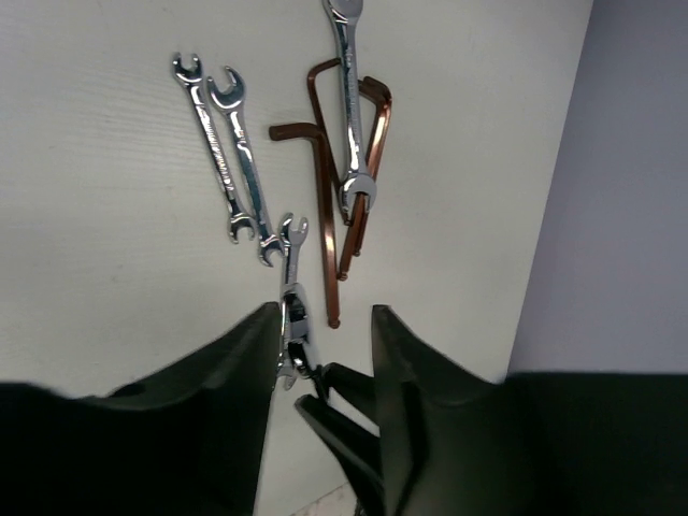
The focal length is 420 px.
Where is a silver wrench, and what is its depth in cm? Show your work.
Pixel: (189, 77)
Edge pixels: (187, 68), (241, 227)
Size in pixels = √((241 − 187)² + (227 − 68)²) = 168 px
Physical size ≈ 10.1 cm
Depth = focal length × physical size / size in pixels = 420 × 10.1 / 168 = 25.2 cm
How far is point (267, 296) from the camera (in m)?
0.317
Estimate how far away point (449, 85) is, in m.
0.397
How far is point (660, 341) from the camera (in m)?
0.577
